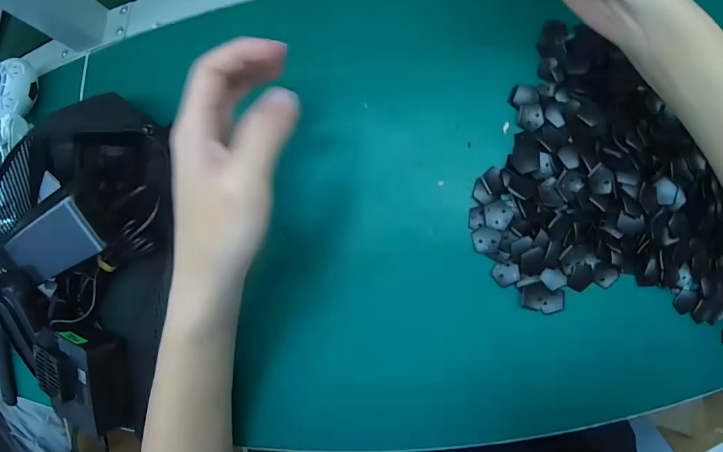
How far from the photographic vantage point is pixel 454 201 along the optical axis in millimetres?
272

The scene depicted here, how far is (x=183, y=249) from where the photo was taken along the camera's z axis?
0.20 metres

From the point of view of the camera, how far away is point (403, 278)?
0.28m

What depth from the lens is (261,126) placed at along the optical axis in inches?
7.44

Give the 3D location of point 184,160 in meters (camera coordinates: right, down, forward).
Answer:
(-0.085, -0.030, 0.192)

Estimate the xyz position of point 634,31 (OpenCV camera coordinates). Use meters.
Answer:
(0.134, -0.098, 0.167)

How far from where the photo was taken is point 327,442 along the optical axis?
0.936ft

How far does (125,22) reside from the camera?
1.078 ft

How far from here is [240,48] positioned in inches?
7.54

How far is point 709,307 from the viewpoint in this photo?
233 millimetres

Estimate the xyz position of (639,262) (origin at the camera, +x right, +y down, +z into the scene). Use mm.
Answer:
(182, 27, 242)

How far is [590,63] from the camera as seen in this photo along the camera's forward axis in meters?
0.25
